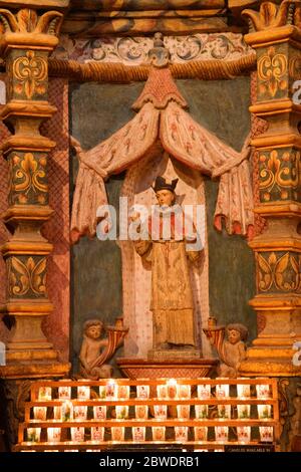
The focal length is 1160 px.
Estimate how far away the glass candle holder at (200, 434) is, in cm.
986.7
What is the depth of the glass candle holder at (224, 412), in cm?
1014.8
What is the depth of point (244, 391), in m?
10.234
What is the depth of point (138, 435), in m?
9.891
